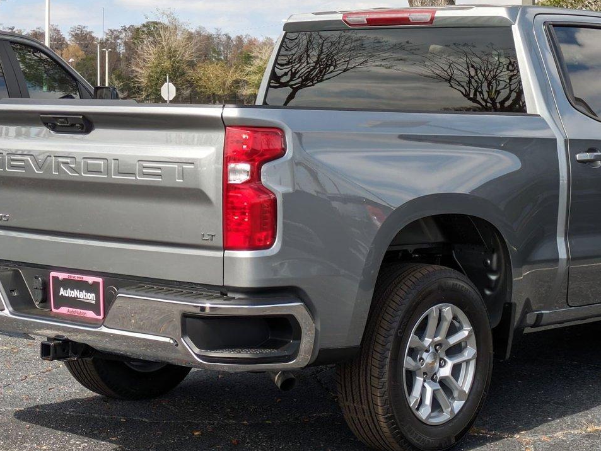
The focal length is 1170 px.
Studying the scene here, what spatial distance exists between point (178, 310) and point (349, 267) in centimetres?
67

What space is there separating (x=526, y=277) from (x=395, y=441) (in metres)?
1.05

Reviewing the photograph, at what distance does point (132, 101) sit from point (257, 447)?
166 centimetres

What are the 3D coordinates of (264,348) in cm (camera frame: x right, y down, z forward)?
(-13, 45, 433)

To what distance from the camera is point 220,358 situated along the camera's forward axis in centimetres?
423

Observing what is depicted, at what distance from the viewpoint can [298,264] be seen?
14.1ft

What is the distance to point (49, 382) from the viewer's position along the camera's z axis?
6.37m

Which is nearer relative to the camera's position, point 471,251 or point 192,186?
point 192,186

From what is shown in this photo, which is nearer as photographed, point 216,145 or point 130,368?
point 216,145

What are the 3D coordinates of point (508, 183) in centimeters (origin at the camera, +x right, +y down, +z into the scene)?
(92, -19, 512)

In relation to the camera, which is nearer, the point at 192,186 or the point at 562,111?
the point at 192,186

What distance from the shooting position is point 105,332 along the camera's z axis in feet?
14.8

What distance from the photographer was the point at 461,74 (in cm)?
559

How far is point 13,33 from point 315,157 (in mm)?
5956

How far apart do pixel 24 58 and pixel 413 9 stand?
481 centimetres

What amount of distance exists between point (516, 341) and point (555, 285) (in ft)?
6.75

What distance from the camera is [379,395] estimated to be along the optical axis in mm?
4639

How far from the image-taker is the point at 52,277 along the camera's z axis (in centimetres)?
475

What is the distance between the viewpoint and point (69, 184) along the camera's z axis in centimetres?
466

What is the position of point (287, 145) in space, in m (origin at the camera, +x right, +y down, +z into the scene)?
(-0.05, -0.29, 4.22)

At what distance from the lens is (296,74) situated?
6.22 m
